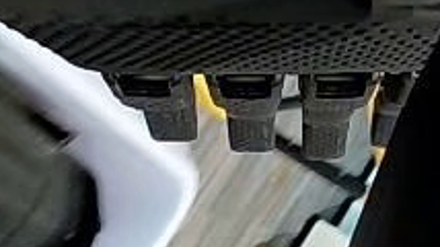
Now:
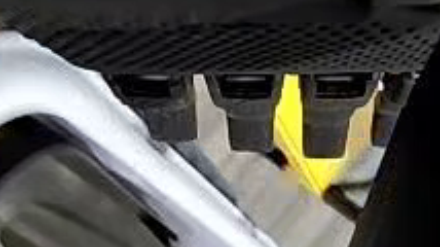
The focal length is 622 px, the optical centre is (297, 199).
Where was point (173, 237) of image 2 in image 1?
[66, 137]
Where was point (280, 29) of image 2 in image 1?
on the gripper
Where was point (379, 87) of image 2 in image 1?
on the gripper
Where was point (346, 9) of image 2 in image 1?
on the gripper
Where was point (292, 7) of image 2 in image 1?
on the gripper
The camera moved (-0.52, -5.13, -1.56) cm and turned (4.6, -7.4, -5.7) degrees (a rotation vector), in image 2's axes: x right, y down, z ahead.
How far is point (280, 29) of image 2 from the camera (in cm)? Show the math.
In image 1: it moves with the camera, so can't triangulate
Estimated depth: about 7.6 cm
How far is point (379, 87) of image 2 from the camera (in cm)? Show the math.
In image 1: it moves with the camera, so can't triangulate
Estimated depth: about 13.2 cm
